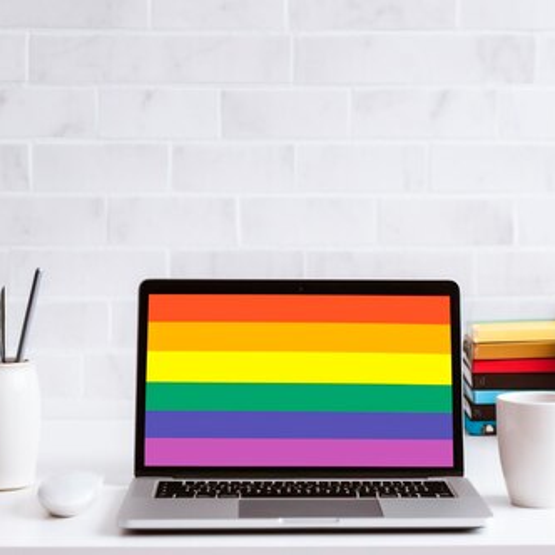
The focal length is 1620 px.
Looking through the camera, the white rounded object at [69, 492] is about 1.39 m away.
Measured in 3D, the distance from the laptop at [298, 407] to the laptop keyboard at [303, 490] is 0.11 m.
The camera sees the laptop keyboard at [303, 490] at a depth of 1.45 m.
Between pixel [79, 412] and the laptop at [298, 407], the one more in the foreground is the laptop at [298, 407].
